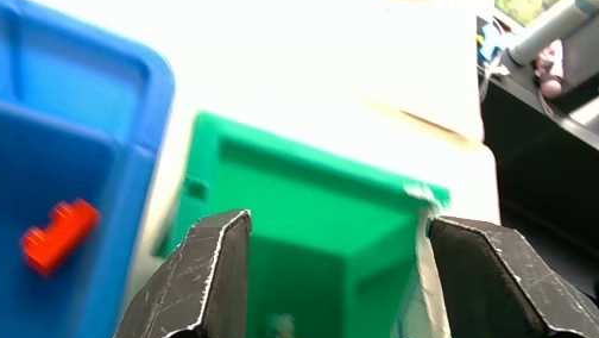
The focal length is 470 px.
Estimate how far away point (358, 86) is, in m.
0.355
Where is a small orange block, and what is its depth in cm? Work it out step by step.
Location: (48, 248)
Edge pixels: (29, 264), (86, 202)
Apparent size = sqrt((86 - 29)^2 + (264 - 202)^2) = 84 px
Physical size ≈ 3.2 cm
Depth = focal length * physical size / apparent size = 470 * 3.2 / 84 = 17.9 cm
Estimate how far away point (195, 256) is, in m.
0.074
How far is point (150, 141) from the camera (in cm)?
17.9
